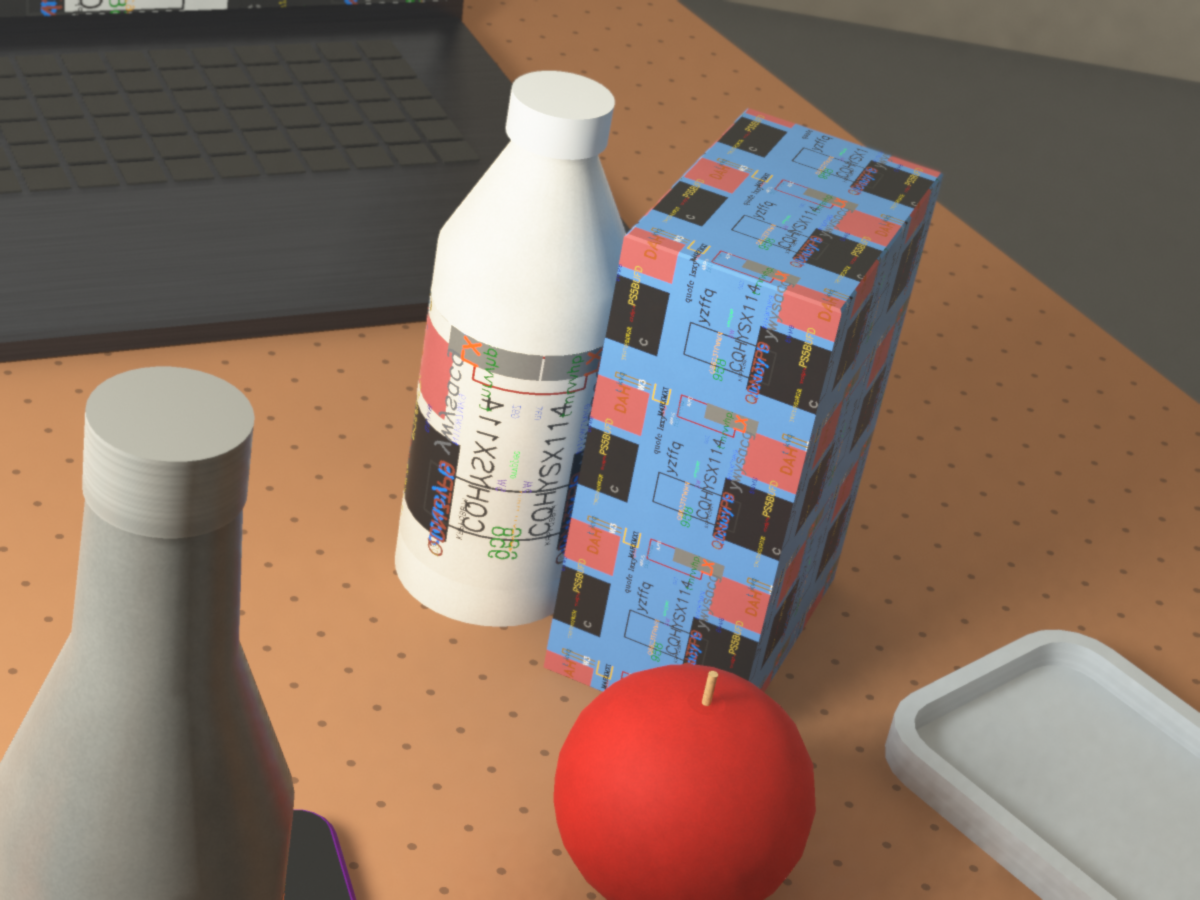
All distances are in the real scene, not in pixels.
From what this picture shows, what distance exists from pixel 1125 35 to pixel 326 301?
2419 millimetres

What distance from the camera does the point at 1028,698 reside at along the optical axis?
0.766 meters

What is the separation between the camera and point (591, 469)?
0.699 meters

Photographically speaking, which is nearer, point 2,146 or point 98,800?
point 98,800

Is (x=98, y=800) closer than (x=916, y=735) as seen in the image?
Yes

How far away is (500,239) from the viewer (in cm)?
68.9

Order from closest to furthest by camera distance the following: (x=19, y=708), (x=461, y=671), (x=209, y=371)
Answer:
(x=19, y=708) < (x=461, y=671) < (x=209, y=371)

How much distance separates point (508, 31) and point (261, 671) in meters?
0.485

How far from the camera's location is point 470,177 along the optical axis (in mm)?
975

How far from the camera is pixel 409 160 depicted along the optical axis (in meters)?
0.977

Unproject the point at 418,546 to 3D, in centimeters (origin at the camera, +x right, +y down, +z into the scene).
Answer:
(-5.8, 3.1, 75.3)

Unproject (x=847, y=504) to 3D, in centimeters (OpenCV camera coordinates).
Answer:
(8.1, 1.8, 77.5)

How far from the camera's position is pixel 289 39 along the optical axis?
1053mm

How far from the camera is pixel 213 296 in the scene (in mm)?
870

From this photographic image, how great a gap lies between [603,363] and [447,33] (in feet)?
1.452

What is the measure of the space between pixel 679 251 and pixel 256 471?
21.6 centimetres

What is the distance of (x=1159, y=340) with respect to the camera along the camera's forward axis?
2.556m
